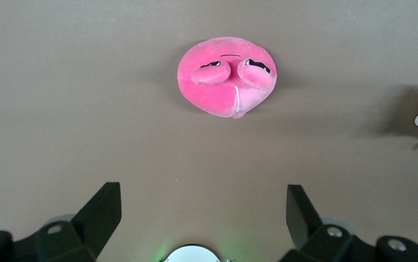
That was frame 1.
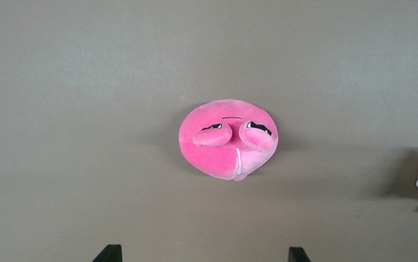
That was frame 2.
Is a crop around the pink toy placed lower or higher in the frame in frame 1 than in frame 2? Higher.
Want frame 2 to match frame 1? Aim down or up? Down.
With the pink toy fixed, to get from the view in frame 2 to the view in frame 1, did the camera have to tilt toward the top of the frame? No.
